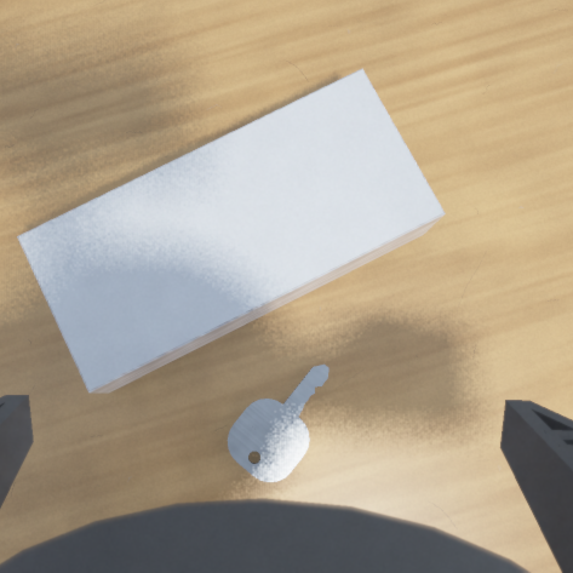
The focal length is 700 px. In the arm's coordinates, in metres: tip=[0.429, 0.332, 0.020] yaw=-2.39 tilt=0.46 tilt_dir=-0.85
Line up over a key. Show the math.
Key: at (275, 431)
Spot straight below the gripper: (260, 412)
Error right in the image ≈ 0.005 m
Error up in the image ≈ -0.006 m
Image right, in the arm's axes = (cos(yaw), sin(yaw)) = (cos(-2.39), sin(-2.39)) = (-0.731, -0.683)
Image up, in the arm's axes = (-sin(yaw), cos(yaw)) = (0.683, -0.731)
Move = error right × image right + error up × image up = 0.005 × (-0.731, -0.683) + (-0.006) × (0.683, -0.731) = (-0.008, 0.001) m
New position = tip + move = (0.429, 0.332) + (-0.008, 0.001) = (0.421, 0.333) m
Distance to move = √((-0.008)² + 0.001²) = 0.008 m
Lined up before the move (within 0.02 m)? 0.008 < 0.02, so yes
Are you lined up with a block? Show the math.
Block: at (229, 233)
Spot straight below the gripper: (260, 412)
Error right in the image ≈ -0.010 m
Error up in the image ≈ 0.053 m
Image right, in the arm's axes = (cos(yaw), sin(yaw)) = (cos(-2.39), sin(-2.39)) = (-0.731, -0.683)
Image up, in the arm's axes = (-sin(yaw), cos(yaw)) = (0.683, -0.731)
Move = error right × image right + error up × image up = -0.010 × (-0.731, -0.683) + 0.053 × (0.683, -0.731) = (0.044, -0.032) m
New position = tip + move = (0.429, 0.332) + (0.044, -0.032) = (0.473, 0.300) m
Distance to move = √(0.044² + (-0.032)²) = 0.054 m
Lined up (within 0.02 m)? 0.054 ≥ 0.02, so no
